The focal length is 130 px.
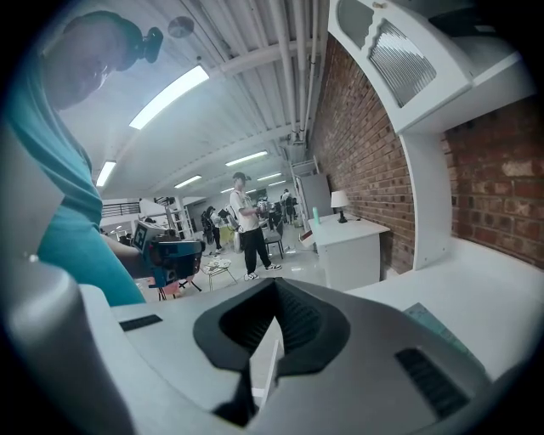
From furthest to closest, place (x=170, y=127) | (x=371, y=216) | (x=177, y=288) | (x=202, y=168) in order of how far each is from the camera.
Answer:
(x=202, y=168), (x=170, y=127), (x=177, y=288), (x=371, y=216)

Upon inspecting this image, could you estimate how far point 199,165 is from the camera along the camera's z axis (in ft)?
10.565

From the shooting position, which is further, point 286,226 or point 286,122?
point 286,226

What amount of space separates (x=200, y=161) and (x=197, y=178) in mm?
714

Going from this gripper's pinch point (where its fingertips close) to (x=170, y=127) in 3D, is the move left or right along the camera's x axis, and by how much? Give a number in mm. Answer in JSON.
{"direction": "left", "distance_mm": 1842}

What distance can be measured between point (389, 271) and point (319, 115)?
7.606 ft

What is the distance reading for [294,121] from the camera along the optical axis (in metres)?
1.925

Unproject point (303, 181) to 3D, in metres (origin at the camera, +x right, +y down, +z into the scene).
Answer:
(0.543, -0.667, 2.317)

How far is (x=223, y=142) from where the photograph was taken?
2.767 meters

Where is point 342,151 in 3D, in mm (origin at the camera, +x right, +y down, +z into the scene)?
(837, -805, 1371)

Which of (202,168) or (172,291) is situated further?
(202,168)

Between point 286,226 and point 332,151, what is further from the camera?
point 286,226

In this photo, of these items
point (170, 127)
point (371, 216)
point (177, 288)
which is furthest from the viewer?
point (170, 127)

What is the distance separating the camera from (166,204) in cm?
477.3

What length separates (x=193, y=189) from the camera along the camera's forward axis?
14.938 ft

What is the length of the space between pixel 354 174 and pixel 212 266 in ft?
7.012

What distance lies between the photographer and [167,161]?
2.637m

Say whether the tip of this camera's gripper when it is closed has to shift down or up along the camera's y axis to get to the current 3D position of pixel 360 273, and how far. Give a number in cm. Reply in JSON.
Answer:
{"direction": "down", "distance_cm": 42.6}

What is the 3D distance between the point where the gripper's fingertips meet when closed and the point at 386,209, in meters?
1.162

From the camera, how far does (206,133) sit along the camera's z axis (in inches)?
87.02

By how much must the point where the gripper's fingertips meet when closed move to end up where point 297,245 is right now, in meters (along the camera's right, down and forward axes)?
(0.562, 0.640, 2.905)

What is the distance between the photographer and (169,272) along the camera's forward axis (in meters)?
0.232

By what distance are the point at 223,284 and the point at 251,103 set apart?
10.197 feet

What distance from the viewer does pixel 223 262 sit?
5.579 ft

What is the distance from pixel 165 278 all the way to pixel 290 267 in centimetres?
213.1

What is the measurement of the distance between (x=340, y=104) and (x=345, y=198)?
1.013 meters

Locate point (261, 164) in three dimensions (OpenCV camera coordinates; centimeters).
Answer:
(-45.5, -179.7, 417.5)
